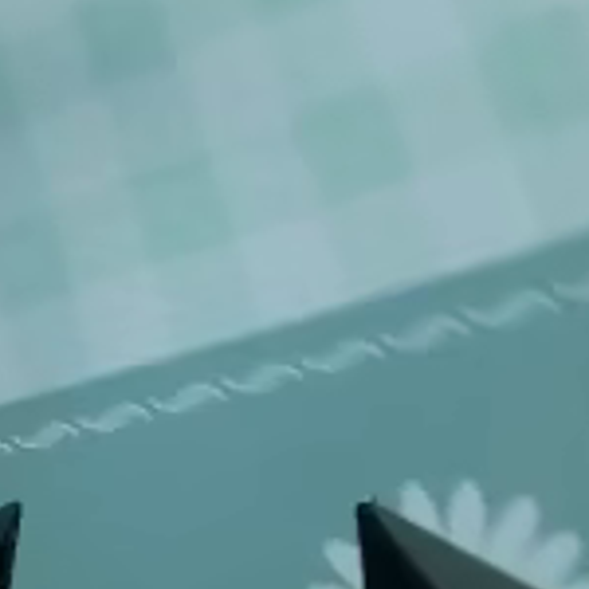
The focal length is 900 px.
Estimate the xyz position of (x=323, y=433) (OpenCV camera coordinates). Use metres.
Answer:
(0.013, 0.060, 0.387)

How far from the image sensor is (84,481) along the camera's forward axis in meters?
0.40

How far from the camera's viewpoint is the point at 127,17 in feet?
1.38

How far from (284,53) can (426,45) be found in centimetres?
6.0

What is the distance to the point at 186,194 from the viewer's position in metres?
0.41

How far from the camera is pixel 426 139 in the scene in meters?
0.39

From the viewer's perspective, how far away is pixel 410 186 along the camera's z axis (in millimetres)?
392

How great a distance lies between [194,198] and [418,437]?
0.14 m

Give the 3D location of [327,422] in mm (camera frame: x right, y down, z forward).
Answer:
(14, 55, 387)

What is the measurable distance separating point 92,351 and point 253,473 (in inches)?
3.67

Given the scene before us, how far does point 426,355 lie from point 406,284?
31mm

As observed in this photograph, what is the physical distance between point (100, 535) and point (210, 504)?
54mm

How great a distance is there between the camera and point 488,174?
0.39 meters

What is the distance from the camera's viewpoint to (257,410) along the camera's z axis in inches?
15.45

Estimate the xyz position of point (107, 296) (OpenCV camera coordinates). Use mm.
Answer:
(-86, 1, 409)

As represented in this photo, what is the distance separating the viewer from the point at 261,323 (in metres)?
0.40

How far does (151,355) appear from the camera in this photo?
0.40m

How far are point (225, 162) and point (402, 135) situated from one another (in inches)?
3.04
